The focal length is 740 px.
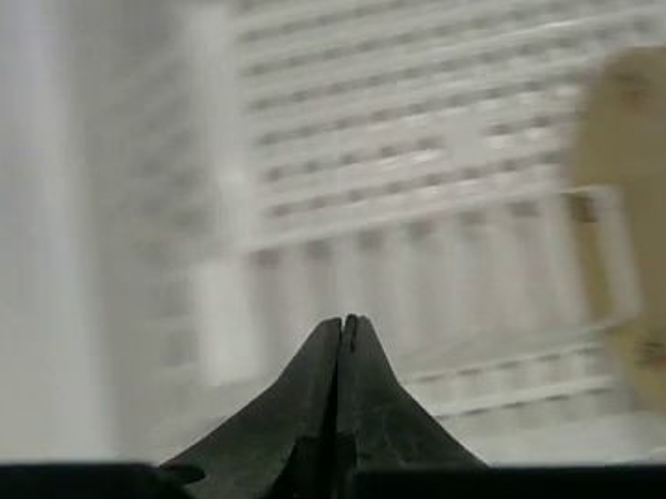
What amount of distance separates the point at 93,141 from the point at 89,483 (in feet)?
0.821

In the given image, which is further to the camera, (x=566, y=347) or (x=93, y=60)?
(x=566, y=347)

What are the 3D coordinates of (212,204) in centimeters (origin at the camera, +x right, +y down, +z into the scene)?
(-6.4, -2.4, 39.5)

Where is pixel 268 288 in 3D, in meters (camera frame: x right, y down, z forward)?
(-0.033, 0.020, 0.384)

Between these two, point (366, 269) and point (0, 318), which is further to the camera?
point (0, 318)

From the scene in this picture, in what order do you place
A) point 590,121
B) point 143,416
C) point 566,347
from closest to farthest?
point 143,416 < point 590,121 < point 566,347

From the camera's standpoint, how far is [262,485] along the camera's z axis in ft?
0.231

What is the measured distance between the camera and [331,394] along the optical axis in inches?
4.09

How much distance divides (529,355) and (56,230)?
22.0 centimetres

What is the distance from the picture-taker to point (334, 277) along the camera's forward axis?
375 millimetres

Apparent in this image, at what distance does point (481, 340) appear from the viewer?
35.8cm

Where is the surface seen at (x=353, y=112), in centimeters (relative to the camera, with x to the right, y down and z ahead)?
(1.1, -7.1, 38.1)

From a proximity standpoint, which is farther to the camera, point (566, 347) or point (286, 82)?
point (286, 82)

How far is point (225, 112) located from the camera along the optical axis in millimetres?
392

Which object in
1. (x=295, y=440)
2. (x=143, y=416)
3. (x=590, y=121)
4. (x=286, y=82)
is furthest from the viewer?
(x=286, y=82)

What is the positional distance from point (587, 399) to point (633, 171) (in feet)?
0.379

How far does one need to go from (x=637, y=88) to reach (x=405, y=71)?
135 millimetres

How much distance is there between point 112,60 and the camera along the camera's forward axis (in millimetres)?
288

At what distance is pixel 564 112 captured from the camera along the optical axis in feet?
1.183

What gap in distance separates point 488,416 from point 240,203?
0.165 meters

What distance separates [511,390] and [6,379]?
270 mm

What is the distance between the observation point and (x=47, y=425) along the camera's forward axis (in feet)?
1.314

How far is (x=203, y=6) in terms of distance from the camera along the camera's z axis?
1.275 feet
